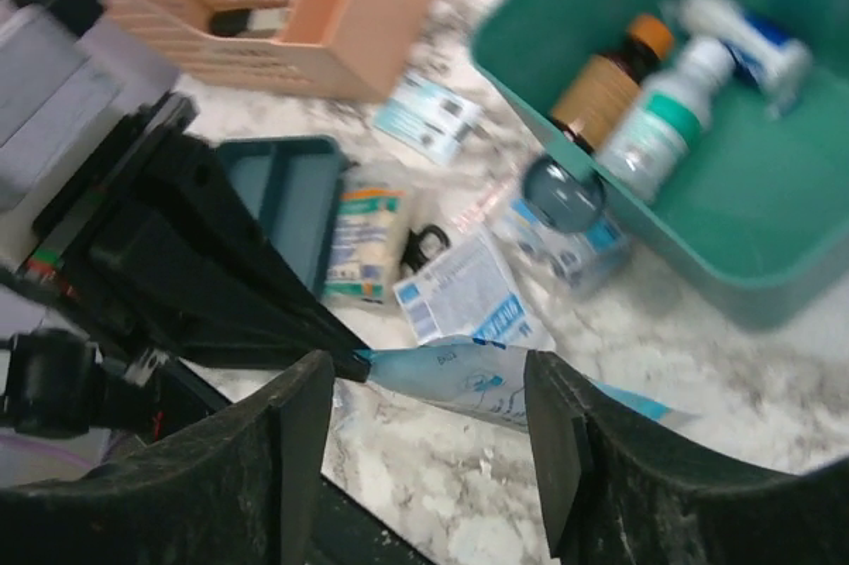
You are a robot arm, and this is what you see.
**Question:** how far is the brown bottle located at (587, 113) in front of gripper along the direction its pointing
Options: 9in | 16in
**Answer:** 9in

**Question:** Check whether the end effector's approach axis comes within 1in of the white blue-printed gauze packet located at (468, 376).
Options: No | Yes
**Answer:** No

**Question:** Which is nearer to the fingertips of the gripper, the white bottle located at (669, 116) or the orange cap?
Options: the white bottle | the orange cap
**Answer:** the white bottle

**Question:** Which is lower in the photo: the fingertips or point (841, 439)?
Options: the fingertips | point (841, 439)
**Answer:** point (841, 439)

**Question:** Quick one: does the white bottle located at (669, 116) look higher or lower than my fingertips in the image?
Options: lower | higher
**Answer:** higher

